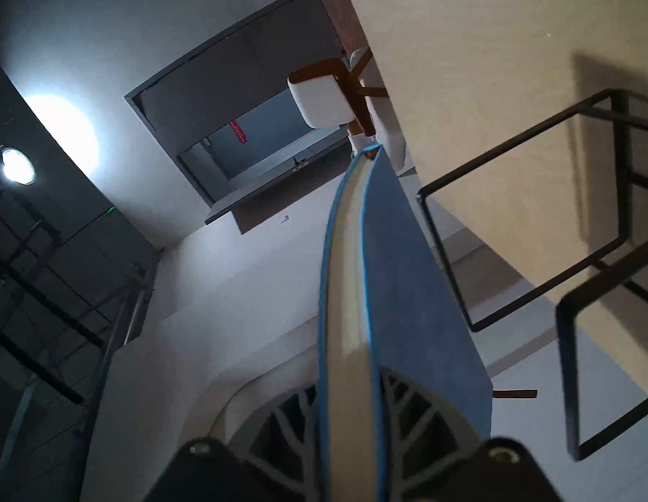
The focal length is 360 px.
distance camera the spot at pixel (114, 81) 336.2 cm
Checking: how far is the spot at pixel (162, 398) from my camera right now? 199.0 cm
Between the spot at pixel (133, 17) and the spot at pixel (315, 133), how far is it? 293.6 cm
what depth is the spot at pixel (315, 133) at 551.4 cm
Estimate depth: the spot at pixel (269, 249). 308.5 cm
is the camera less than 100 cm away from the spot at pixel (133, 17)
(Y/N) N
